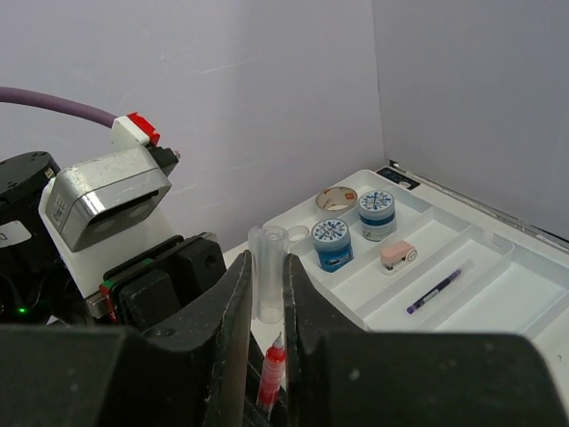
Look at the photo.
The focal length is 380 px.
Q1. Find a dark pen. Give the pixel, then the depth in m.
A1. (x=435, y=290), 0.56 m

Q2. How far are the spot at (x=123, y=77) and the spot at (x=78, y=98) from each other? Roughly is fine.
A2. Roughly 0.07 m in a straight line.

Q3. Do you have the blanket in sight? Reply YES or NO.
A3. NO.

